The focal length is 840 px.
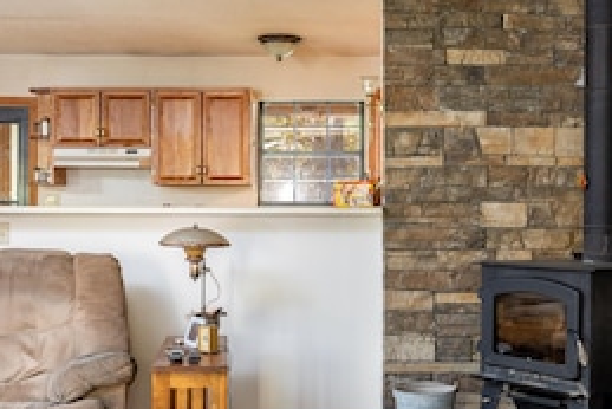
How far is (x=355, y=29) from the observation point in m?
5.85

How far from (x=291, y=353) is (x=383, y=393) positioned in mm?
556

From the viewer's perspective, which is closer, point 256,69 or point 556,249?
point 556,249

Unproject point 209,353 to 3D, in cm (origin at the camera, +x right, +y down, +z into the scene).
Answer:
(-39, 60, 343)

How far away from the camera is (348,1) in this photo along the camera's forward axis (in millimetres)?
5048

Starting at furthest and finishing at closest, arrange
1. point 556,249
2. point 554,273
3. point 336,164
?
point 336,164 > point 556,249 > point 554,273

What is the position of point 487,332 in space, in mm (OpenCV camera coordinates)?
(759, 531, 3439)

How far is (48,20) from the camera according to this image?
18.7 ft

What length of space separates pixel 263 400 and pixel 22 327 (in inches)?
52.0

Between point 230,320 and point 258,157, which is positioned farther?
point 258,157

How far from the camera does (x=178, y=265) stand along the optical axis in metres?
4.41

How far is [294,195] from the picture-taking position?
272 inches

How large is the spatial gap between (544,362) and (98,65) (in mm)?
4897

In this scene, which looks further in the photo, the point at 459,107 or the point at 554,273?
the point at 459,107

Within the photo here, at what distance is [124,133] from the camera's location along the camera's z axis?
265 inches

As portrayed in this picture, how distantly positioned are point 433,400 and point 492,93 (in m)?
1.49

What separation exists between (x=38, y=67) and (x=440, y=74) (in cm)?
411

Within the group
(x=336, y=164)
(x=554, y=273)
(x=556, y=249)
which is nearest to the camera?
(x=554, y=273)

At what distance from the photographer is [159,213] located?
14.4 ft

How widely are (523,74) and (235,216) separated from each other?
5.26 feet

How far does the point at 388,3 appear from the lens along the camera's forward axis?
4038mm

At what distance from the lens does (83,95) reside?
675 centimetres

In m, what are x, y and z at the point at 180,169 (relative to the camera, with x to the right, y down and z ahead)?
(-0.97, -0.28, 6.71)
